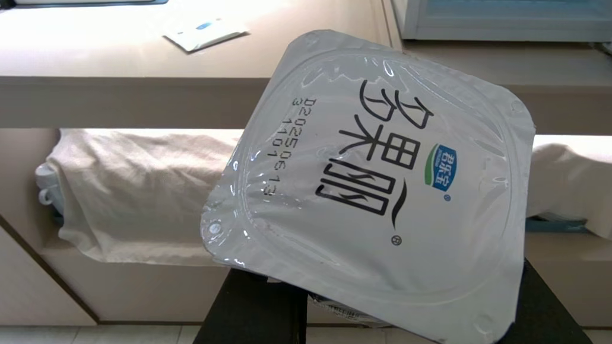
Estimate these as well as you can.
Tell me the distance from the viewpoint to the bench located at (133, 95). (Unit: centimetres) 63.9 cm
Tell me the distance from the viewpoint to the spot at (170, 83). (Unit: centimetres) 61.9 cm
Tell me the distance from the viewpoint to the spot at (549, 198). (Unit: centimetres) 87.1 cm
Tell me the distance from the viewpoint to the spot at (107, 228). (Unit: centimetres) 100.5 cm
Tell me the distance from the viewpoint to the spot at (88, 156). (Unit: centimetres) 98.1 cm
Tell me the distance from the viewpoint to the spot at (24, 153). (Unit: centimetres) 95.6 cm
